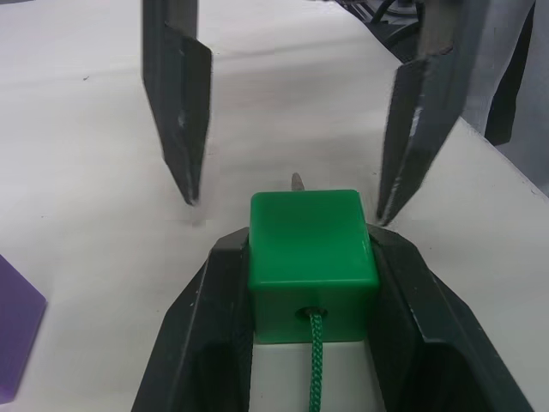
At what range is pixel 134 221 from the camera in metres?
0.12

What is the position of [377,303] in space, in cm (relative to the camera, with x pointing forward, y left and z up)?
(7.2, -2.2, -2.1)

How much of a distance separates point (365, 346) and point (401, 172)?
0.05m

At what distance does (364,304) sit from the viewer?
0.07m

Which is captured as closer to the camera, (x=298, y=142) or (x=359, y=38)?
(x=298, y=142)

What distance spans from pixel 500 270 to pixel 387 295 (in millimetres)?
56

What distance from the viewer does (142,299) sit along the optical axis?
4.03 inches

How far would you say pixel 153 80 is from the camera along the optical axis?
0.09 m

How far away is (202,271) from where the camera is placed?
7.3 centimetres

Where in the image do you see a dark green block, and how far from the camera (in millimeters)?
[312, 257], 74 millimeters

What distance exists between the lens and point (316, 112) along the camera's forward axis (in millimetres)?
170

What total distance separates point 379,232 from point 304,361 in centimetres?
3.7

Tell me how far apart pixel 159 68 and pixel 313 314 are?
7.2 centimetres

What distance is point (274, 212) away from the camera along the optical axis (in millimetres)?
83

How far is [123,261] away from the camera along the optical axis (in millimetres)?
113

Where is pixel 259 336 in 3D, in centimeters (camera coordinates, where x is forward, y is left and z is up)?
(8.4, 0.4, -3.3)

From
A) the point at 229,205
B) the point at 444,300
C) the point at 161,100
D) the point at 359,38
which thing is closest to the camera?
the point at 444,300

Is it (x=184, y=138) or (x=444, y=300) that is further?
(x=184, y=138)
